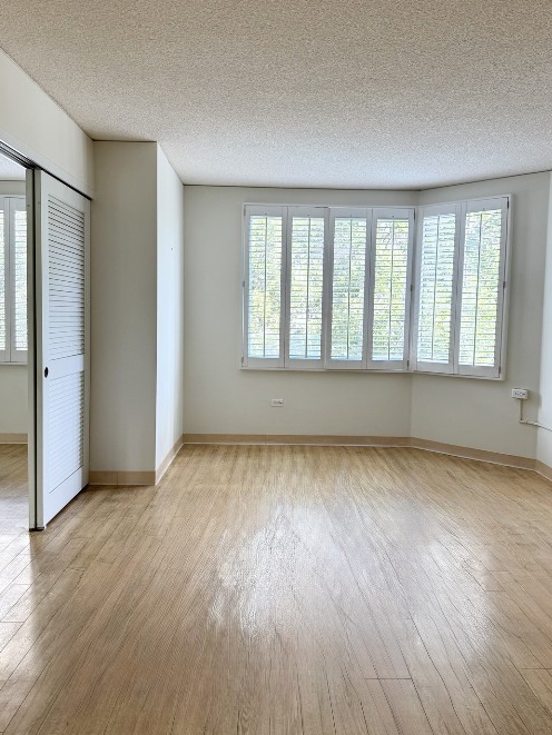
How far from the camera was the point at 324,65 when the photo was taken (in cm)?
282

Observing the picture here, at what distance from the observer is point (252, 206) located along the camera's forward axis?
19.1ft

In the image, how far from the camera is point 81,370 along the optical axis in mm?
4267

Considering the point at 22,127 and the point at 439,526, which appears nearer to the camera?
the point at 22,127

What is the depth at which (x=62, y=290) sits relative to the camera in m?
3.87

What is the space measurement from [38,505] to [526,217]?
4.65 m

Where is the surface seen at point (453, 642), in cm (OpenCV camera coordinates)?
(76, 117, 241)

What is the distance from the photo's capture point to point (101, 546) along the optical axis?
3380 millimetres

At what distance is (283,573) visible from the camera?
10.1ft

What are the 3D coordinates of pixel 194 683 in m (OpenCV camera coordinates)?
(-0.30, 1.18, 2.13)

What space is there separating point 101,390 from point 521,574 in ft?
10.4

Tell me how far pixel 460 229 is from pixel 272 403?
2.60 meters

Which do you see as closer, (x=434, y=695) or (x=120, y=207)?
(x=434, y=695)

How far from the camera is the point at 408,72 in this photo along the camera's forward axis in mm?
2887

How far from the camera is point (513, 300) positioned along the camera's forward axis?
205 inches

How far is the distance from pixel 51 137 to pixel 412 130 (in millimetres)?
2364

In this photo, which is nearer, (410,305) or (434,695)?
(434,695)

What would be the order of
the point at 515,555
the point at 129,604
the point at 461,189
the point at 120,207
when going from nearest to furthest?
1. the point at 129,604
2. the point at 515,555
3. the point at 120,207
4. the point at 461,189

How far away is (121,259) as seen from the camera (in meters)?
4.39

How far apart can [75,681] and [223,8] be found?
8.91 ft

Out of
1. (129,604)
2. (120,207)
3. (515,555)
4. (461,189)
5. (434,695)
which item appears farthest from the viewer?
(461,189)

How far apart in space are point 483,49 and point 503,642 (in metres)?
2.69

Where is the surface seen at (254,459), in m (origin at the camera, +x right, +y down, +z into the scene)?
(-0.21, 0.89, 5.47)
